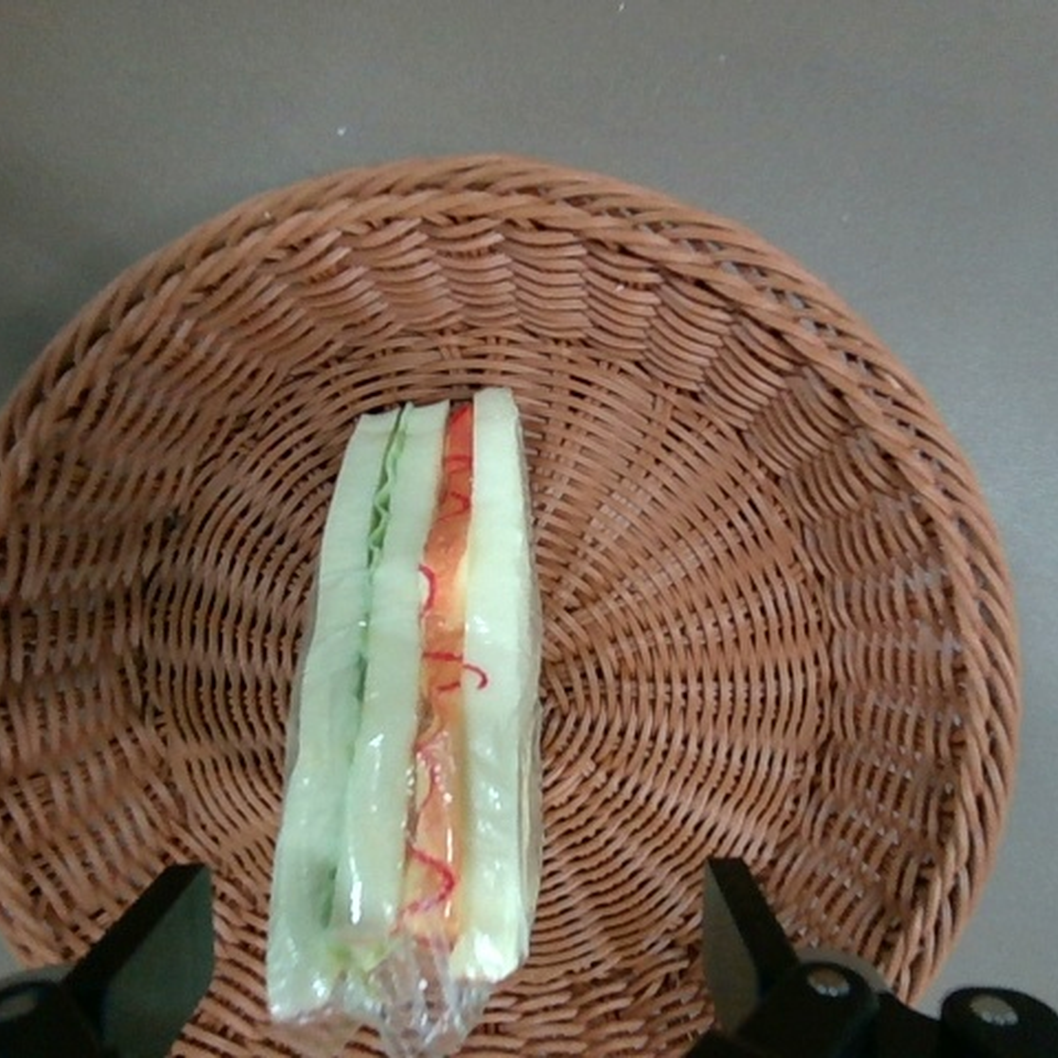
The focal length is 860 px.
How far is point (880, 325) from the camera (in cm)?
26.5
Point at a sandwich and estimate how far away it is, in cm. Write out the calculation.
Location: (415, 730)
Edge pixels: (293, 705), (538, 732)
Span in pixels = √((538 - 293)² + (732 - 705)²) = 246 px
Actual span ≈ 5.4 cm
Distance = focal length × actual span / span in pixels = 860 × 5.4 / 246 = 18.9 cm
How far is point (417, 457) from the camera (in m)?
0.221
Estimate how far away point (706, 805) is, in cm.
27.0
